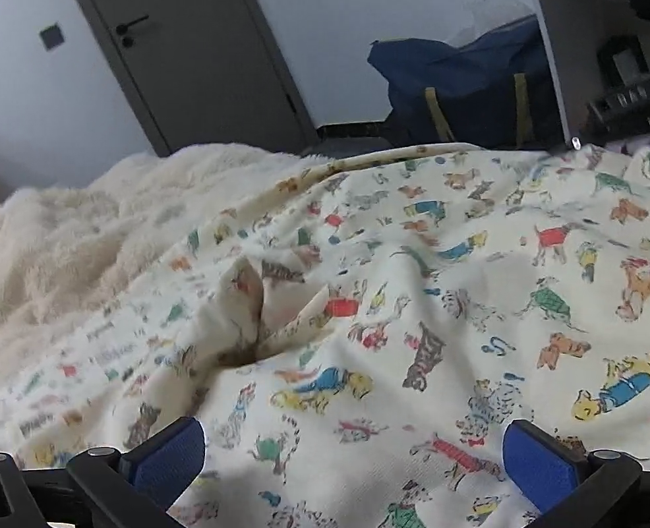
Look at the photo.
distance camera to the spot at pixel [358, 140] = 244.9 cm
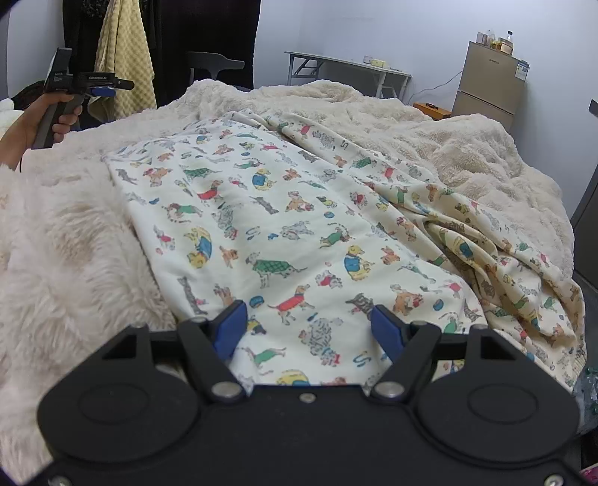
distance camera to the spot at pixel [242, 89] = 184.3 cm
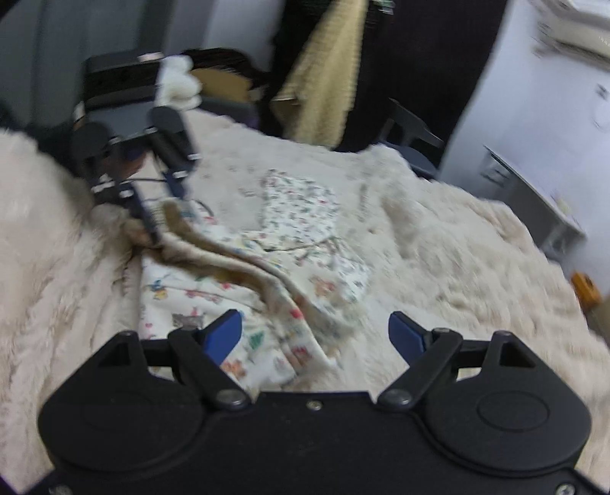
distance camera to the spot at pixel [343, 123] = 142.2 cm
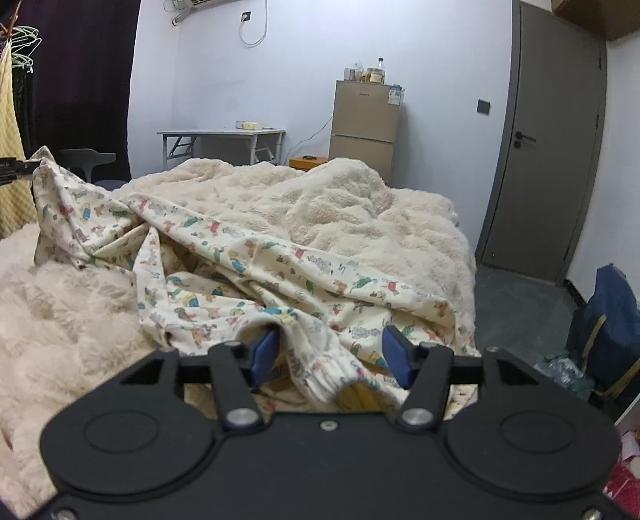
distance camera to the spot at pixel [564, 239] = 175.4 cm
